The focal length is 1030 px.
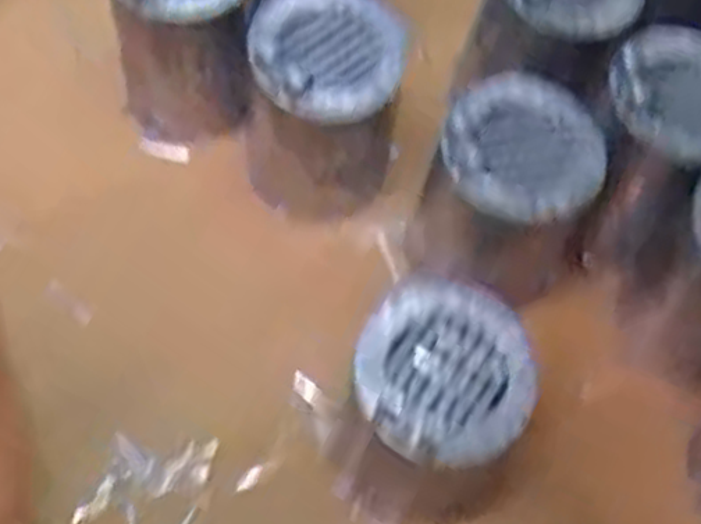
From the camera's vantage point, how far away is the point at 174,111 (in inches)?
25.38

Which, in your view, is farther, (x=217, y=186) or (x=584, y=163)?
(x=217, y=186)

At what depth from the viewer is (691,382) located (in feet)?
1.94

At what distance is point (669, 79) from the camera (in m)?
0.60

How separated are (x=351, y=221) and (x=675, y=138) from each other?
0.19m

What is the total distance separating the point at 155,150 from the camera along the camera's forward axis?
67.2 centimetres

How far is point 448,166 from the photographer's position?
0.55 m

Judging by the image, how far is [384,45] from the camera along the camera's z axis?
0.57 m

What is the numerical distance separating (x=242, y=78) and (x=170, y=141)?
7.1 centimetres

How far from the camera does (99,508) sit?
0.56 m

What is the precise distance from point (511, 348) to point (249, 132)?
227 millimetres

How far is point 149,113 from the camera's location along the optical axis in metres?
0.65

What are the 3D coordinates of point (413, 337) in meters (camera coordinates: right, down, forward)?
(0.031, 0.037, 0.503)

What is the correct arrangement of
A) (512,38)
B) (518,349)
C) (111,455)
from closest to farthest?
(518,349), (111,455), (512,38)

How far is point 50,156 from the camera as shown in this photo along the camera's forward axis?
72.1cm

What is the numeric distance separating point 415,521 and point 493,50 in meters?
0.29

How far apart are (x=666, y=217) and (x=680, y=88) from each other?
0.240ft

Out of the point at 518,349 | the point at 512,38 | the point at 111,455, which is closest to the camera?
the point at 518,349

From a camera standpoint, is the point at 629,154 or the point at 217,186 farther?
the point at 217,186

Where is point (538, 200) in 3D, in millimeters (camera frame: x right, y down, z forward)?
(98, -32, 552)

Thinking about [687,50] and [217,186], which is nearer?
[687,50]

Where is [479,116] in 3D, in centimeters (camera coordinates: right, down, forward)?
(6.8, -7.7, 56.2)

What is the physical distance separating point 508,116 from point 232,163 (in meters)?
0.19
